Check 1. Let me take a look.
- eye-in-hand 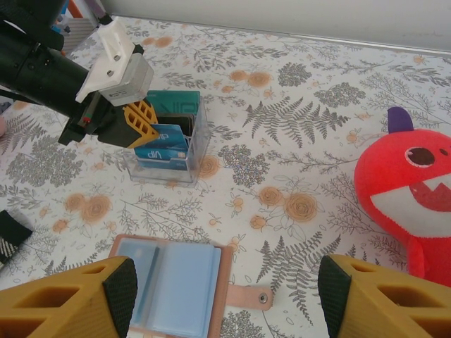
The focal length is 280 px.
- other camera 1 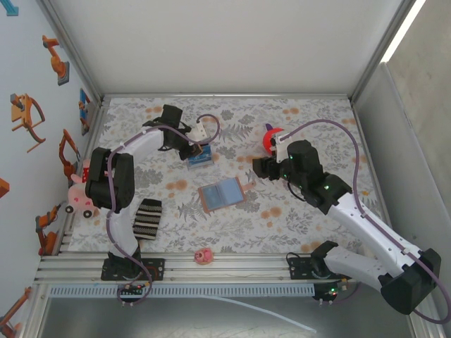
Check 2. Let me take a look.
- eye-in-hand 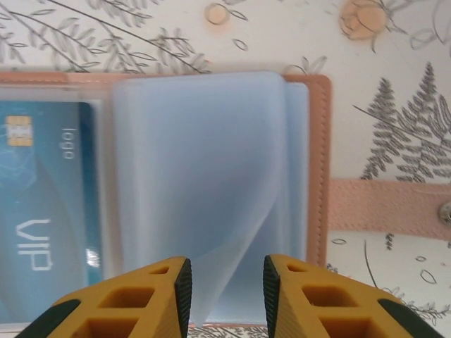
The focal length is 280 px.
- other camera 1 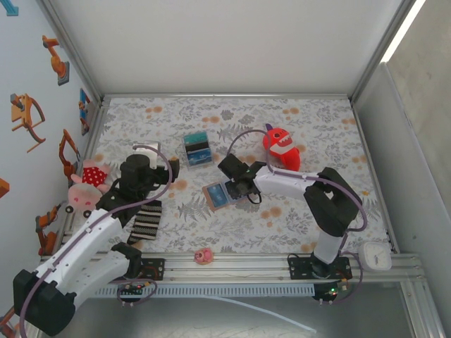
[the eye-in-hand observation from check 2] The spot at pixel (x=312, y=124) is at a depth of 11.3 cm.
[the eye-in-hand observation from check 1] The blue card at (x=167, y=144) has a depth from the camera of 38.1 cm.
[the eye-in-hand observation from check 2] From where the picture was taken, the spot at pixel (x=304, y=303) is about 6.2 cm away.
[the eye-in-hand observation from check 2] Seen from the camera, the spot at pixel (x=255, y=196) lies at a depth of 10.6 cm.
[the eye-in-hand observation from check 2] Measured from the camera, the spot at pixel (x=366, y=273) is 12.0 cm away.
